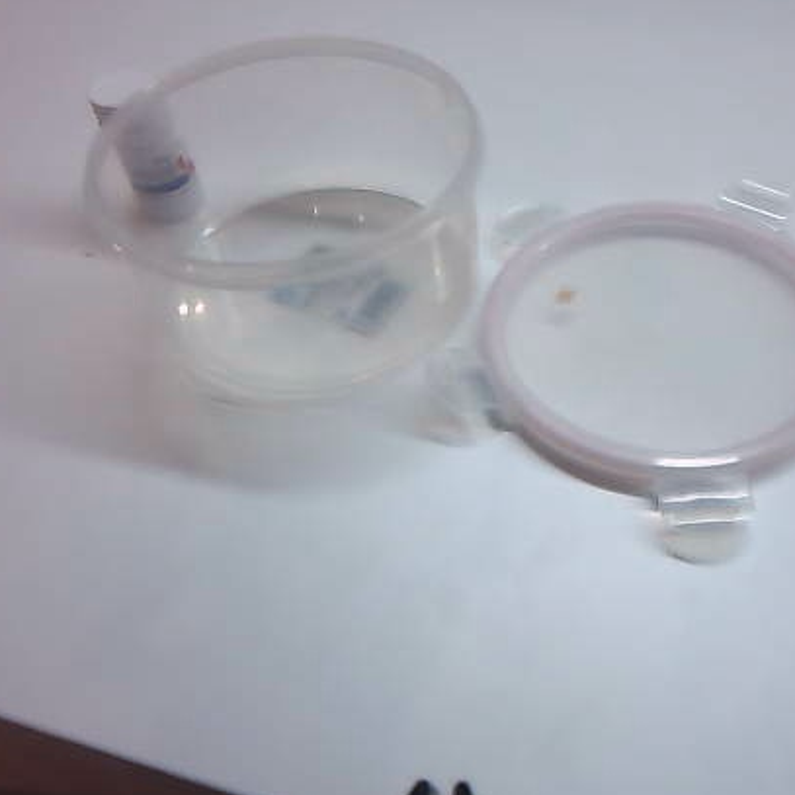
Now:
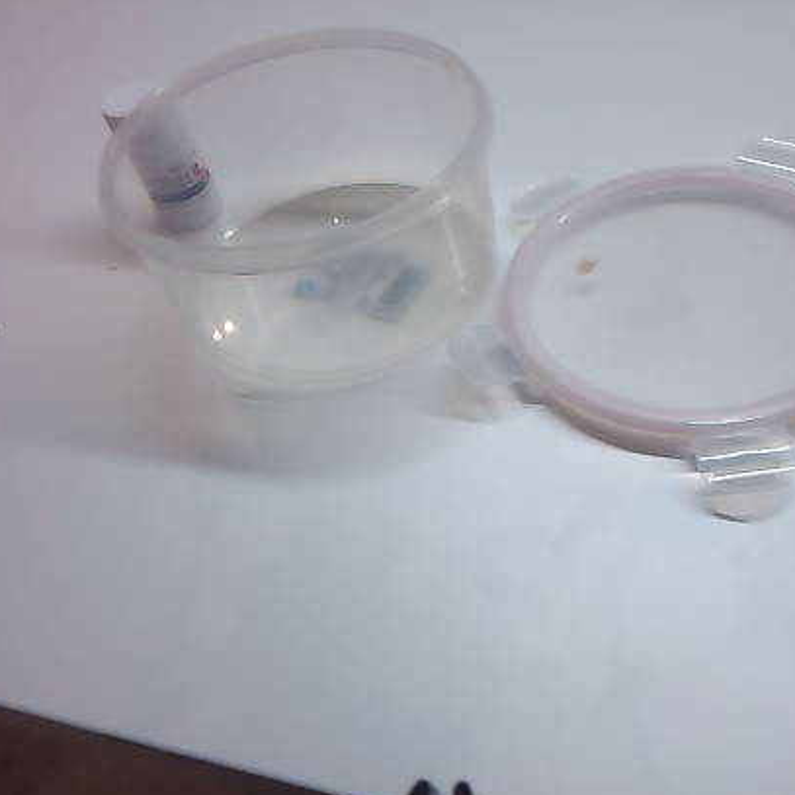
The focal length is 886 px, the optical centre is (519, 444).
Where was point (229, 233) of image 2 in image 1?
[210, 229]
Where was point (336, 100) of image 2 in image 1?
[328, 106]
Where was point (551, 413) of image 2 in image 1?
[521, 441]
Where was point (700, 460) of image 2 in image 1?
[662, 501]
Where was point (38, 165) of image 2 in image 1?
[15, 137]
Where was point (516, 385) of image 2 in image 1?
[489, 411]
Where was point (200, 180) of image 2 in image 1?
[183, 174]
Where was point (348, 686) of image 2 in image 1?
[306, 704]
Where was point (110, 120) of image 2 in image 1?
[97, 109]
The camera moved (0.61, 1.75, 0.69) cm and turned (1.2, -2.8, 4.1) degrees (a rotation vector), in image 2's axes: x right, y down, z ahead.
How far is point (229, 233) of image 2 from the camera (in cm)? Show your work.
In image 1: (210, 229)
Lens distortion: small
Corrected for the turn = (210, 229) rotated by (-1.2, 2.8, -4.1) degrees = (246, 272)
Parallax in y = 272 − 233 = 39 px
Pixels from centre = 272 − 444 = -172 px
Depth = (focal length × move down − pixels from centre × move ahead) ÷ parallax = (886 × 1.75 − (-172) × 0.69) ÷ 39 = (1550.5 − (-118.68)) ÷ 39 = 1669.18 ÷ 39 = 42.8 cm
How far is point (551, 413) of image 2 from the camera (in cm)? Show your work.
In image 1: (521, 441)
Lens distortion: small
Corrected for the turn = (521, 441) rotated by (-1.2, 2.8, -4.1) degrees = (565, 458)
Parallax in y = 458 − 413 = 45 px
Pixels from centre = 458 − 444 = 14 px
Depth = (focal length × move down − pixels from centre × move ahead) ÷ parallax = (886 × 1.75 − 14 × 0.69) ÷ 45 = (1550.5 − 9.66) ÷ 45 = 1540.84 ÷ 45 = 34.2 cm
